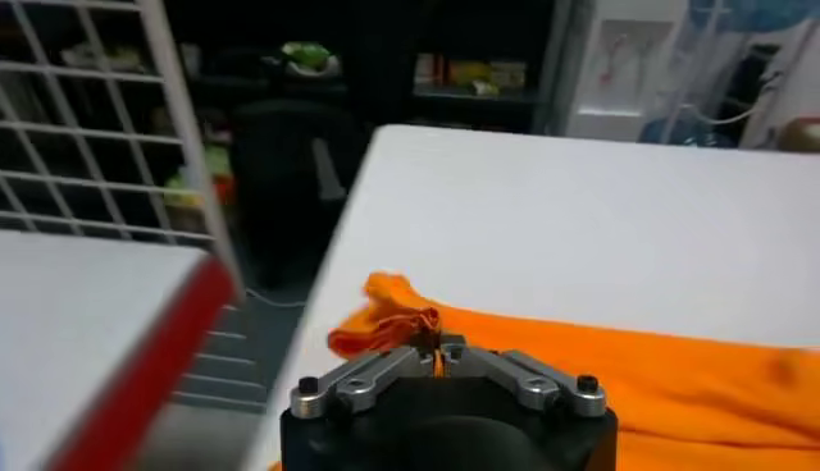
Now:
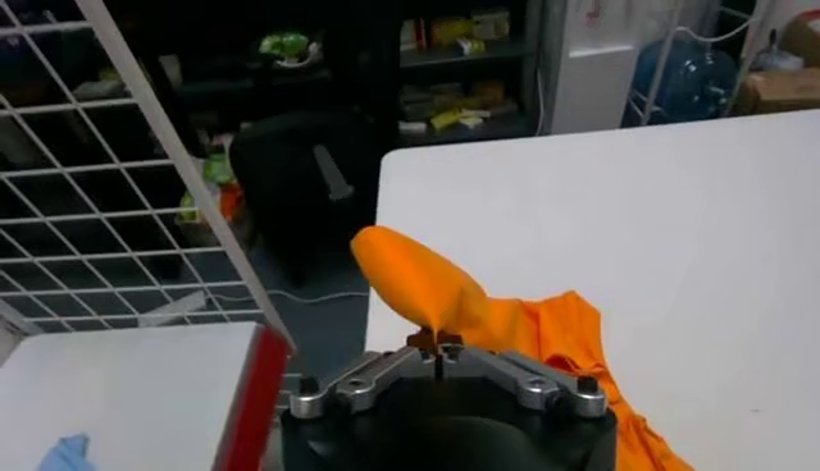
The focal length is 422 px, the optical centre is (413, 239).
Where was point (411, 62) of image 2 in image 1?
[425, 92]
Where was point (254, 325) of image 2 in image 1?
[197, 252]
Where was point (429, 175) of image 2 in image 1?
[424, 151]
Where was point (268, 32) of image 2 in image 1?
[291, 40]
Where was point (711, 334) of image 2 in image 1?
[711, 330]
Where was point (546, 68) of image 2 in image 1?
[554, 122]
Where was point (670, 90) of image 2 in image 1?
hidden
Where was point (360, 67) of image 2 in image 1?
[375, 78]
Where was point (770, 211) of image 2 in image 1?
[777, 230]
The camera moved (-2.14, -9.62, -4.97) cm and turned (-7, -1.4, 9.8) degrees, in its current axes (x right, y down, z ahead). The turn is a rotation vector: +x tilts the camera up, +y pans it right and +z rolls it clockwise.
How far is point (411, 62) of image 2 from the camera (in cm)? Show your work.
Match in image 1: (425, 92)
Lens distortion: small
Without the rotation = (425, 92) rotated by (7, 1.4, -9.8) degrees = (405, 31)
Parallax in y = 31 - 62 = -31 px
Pixels from centre = 31 - 239 = -208 px
Depth = (focal length * move down - pixels from centre * move ahead) / parallax = (422 * (-9.62) - (-208) * (-4.97)) / (-31) = (-4059.64 - 1033.76) / (-31) = -5093.4 / (-31) = 164.3 cm
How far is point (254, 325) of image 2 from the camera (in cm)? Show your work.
Match in image 1: (197, 252)
Lens distortion: small
Without the rotation = (197, 252) rotated by (7, 1.4, -9.8) degrees = (211, 236)
Parallax in y = 236 - 325 = -89 px
Pixels from centre = 236 - 239 = -3 px
Depth = (focal length * move down - pixels from centre * move ahead) / parallax = (422 * (-9.62) - (-3) * (-4.97)) / (-89) = (-4059.64 - 14.91) / (-89) = -4074.55 / (-89) = 45.8 cm
